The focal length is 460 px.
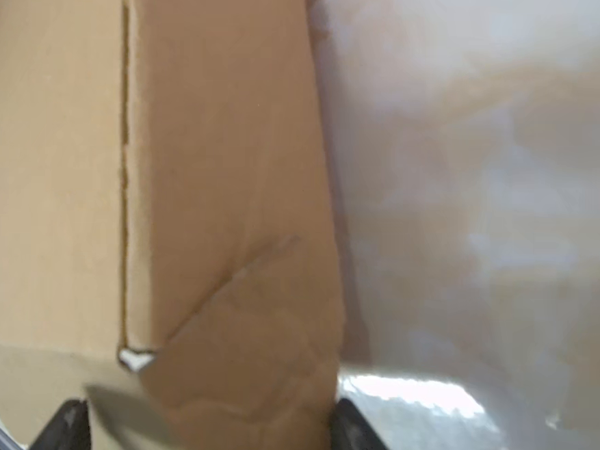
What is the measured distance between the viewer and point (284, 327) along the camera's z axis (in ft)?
0.317

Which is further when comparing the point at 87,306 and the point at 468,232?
the point at 468,232

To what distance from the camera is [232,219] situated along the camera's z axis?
0.297 ft

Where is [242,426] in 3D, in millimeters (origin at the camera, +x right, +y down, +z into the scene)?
(-11, 33, 87)

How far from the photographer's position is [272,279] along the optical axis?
0.313 feet

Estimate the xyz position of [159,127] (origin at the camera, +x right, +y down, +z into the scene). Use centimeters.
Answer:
(-2.6, -1.7, 8.1)

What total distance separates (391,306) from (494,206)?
34 mm

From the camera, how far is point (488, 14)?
10.3 cm

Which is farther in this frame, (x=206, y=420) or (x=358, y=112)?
(x=358, y=112)

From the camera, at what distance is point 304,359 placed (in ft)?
0.327

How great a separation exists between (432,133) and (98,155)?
7.5 cm

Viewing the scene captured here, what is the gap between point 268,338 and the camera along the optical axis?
0.093 m

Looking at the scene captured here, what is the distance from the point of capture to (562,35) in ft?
0.316

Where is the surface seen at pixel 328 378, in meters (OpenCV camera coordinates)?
(0.005, 0.029, 0.104)

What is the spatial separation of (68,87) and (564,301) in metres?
0.112

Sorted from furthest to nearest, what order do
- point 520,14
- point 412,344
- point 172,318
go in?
1. point 412,344
2. point 520,14
3. point 172,318

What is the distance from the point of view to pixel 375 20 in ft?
0.386

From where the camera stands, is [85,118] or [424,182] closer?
[85,118]

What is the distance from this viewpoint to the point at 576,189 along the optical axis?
0.099 m

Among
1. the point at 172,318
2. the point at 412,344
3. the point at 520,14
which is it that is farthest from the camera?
the point at 412,344

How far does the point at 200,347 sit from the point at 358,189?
62mm

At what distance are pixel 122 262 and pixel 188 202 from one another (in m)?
0.016

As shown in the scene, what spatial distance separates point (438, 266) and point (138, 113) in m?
0.076
